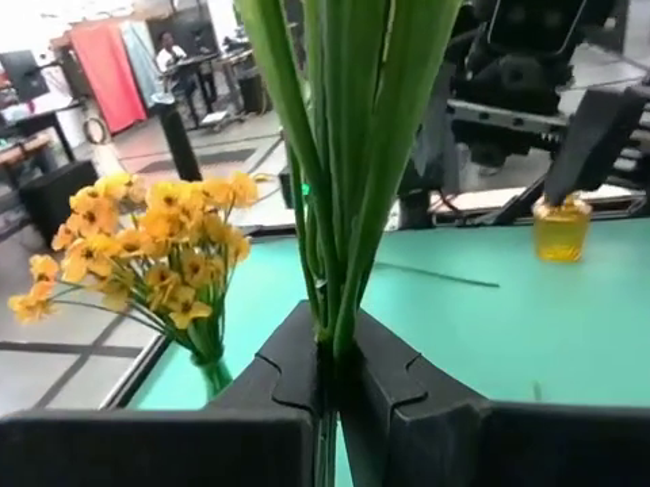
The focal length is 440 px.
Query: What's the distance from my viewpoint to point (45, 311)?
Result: 0.304 m.
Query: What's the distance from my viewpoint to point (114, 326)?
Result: 2.280 m.
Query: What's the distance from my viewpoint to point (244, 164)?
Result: 4.094 m.
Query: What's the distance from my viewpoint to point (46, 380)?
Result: 1.969 m.
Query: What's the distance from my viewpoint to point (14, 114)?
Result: 3.408 m.
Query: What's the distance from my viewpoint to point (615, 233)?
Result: 0.713 m.
